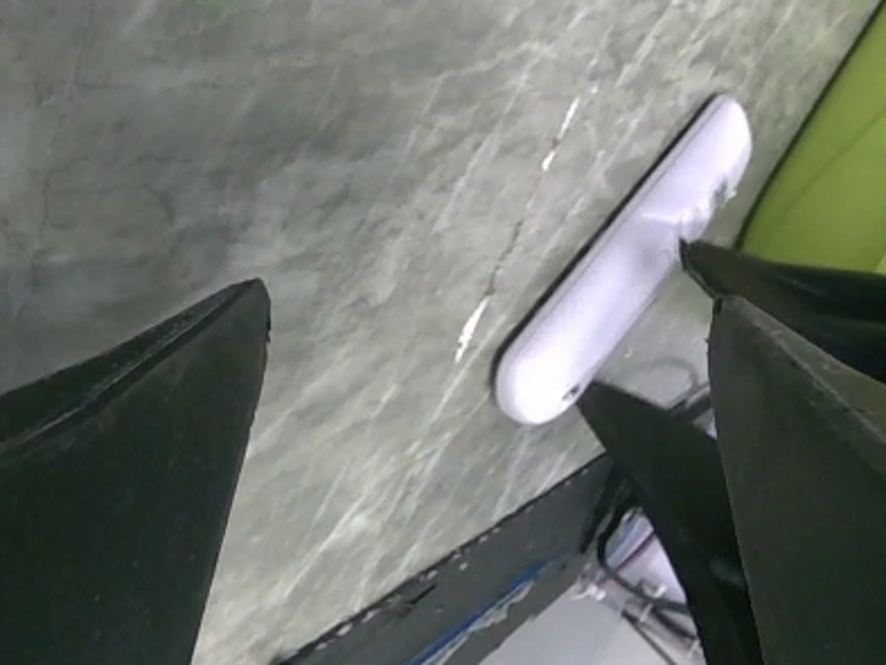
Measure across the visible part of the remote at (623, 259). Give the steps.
Actual size ≈ 3.0 cm
Opposite edges: (594, 235), (657, 287)
Apparent size = √((657 − 594)² + (287 − 235)²) = 82 px
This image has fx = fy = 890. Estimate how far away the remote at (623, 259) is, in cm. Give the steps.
Depth = focal length × actual size / apparent size = 890 × 3.0 / 82 = 32.6 cm
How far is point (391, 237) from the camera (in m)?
0.201
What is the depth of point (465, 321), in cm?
25.5
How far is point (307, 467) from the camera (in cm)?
22.1
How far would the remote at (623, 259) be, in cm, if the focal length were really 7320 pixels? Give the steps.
Depth = focal length × actual size / apparent size = 7320 × 3.0 / 82 = 267.8 cm
